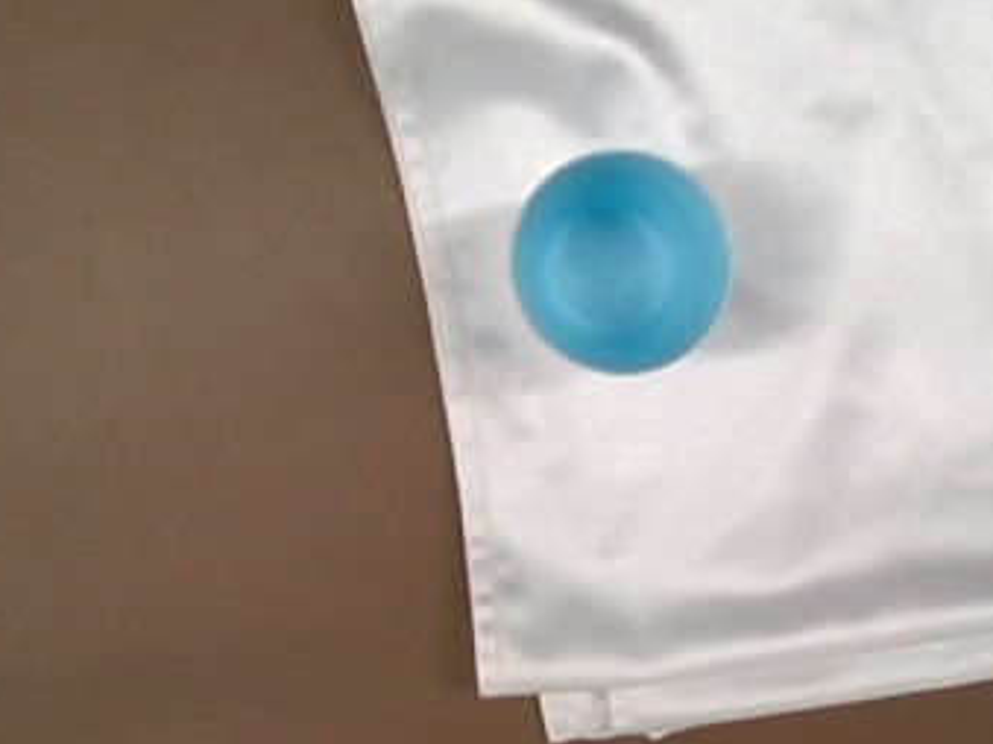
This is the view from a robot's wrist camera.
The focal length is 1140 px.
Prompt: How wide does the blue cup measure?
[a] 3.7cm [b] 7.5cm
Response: b

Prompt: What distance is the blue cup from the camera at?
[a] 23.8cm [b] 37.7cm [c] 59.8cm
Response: b

